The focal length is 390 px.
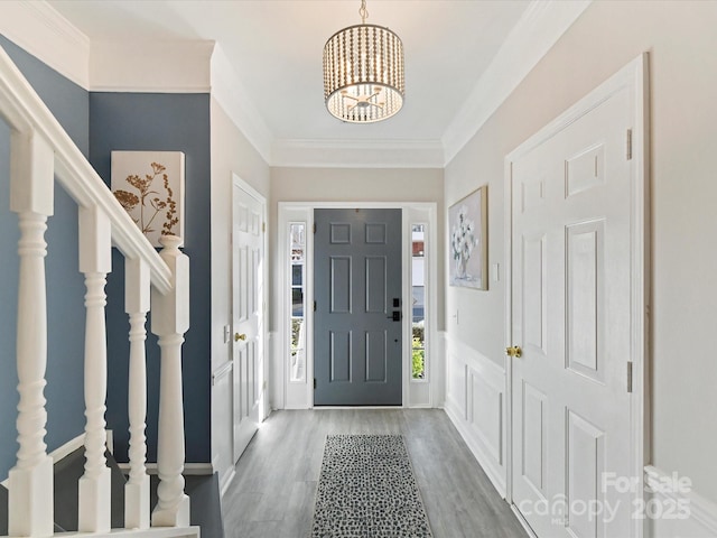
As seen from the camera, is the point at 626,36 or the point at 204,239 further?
the point at 204,239

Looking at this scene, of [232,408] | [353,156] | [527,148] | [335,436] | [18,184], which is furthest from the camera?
[353,156]

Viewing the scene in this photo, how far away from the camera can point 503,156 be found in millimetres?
2338

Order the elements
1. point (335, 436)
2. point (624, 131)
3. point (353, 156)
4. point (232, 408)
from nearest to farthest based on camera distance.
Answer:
point (624, 131) → point (232, 408) → point (335, 436) → point (353, 156)

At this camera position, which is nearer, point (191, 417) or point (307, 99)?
point (191, 417)

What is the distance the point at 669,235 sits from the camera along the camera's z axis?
1.14 metres

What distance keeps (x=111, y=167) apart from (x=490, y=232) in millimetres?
2284

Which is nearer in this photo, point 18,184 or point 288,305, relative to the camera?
point 18,184

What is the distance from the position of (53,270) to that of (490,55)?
2579 mm

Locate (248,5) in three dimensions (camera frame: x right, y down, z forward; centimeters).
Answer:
(-52, -123, 184)

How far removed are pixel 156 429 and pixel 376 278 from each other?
224 centimetres

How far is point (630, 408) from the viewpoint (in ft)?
4.21

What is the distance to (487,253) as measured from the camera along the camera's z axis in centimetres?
262

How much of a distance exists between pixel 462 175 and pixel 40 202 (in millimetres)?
2918

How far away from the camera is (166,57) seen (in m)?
2.18

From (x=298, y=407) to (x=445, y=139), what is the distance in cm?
286

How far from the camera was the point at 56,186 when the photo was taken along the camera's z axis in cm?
191

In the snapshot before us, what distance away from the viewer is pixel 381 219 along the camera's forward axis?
3811 mm

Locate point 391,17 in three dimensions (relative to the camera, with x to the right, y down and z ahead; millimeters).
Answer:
(162, -1234, 1934)

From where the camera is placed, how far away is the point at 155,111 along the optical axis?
2.20 metres

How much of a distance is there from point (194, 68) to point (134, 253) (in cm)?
165

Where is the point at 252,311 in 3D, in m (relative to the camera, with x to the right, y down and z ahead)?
(-0.84, 0.33, 3.14)

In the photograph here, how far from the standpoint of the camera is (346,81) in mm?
1509
